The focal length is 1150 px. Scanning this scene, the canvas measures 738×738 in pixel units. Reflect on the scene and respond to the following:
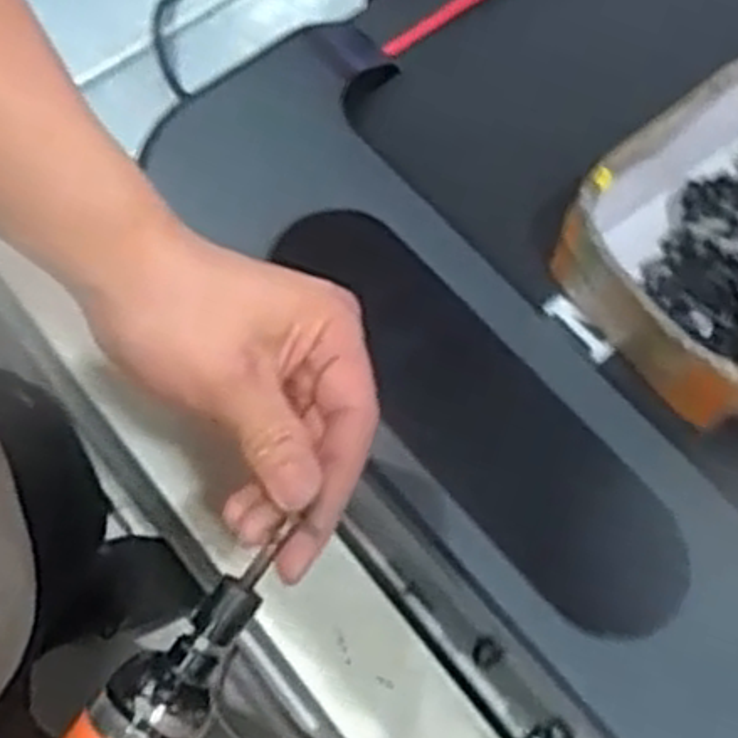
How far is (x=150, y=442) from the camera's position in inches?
26.83

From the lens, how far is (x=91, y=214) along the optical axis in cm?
43.2

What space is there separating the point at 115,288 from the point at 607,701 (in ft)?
0.924

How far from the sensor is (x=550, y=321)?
2.012 feet

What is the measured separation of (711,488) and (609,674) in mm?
109

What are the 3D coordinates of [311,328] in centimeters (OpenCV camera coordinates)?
(-2.1, -1.6, 43.9)

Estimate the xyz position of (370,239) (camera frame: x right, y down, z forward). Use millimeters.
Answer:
(1, -70, 618)

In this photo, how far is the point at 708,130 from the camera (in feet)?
2.062

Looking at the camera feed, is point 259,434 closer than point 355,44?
Yes

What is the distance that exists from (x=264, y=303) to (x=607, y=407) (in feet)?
0.734

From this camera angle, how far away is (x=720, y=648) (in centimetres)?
53.3

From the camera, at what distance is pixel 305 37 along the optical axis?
26.90 inches

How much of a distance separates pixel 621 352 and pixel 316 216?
0.180 metres

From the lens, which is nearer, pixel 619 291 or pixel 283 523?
pixel 283 523

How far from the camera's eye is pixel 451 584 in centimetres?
56.2

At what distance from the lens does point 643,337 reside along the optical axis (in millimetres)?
585

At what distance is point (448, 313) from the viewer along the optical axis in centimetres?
60.4

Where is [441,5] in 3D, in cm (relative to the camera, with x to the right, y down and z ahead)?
(4.7, -23.6, 73.4)

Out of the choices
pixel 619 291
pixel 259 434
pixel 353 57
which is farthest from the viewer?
pixel 353 57

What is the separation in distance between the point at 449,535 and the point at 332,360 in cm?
14.4

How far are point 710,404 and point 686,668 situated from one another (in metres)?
0.134

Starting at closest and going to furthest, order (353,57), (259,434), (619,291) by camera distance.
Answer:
(259,434) < (619,291) < (353,57)
